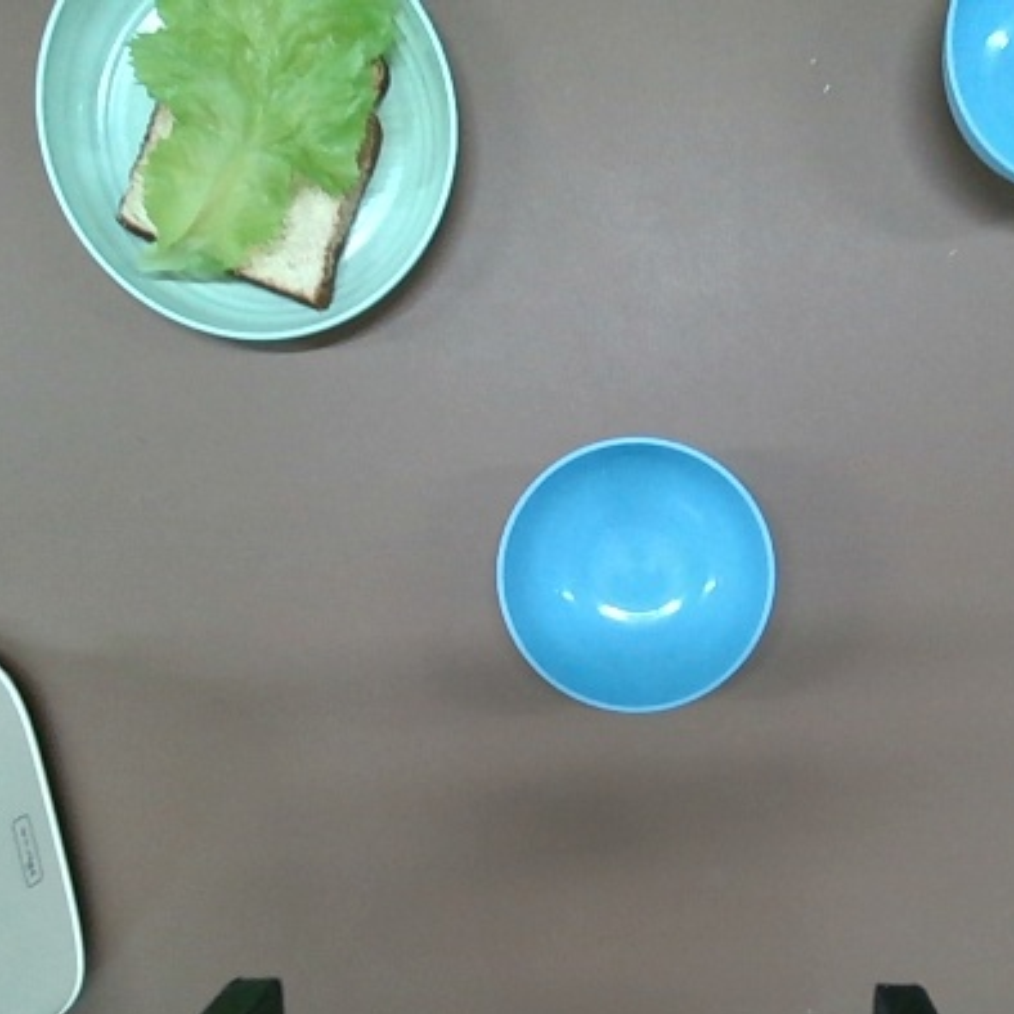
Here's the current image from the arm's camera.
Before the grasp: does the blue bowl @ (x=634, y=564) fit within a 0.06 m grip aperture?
no

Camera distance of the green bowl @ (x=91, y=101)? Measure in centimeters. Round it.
48 cm

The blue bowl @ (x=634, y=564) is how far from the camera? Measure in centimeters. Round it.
52 cm

